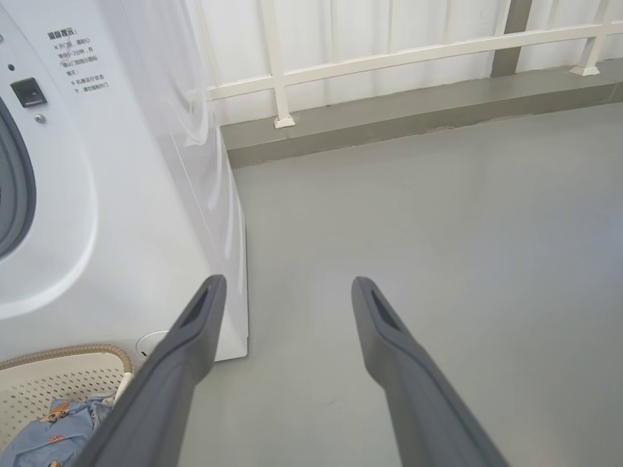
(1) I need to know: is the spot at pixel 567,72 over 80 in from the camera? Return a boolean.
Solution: False
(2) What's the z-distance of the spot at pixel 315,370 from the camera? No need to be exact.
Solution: About 49 cm from the camera.
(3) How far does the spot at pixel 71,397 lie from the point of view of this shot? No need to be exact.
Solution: Its depth is about 45 cm.
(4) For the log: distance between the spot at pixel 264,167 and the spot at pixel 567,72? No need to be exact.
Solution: Straight line: 106 cm.
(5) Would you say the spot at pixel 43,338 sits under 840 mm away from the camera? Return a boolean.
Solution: True
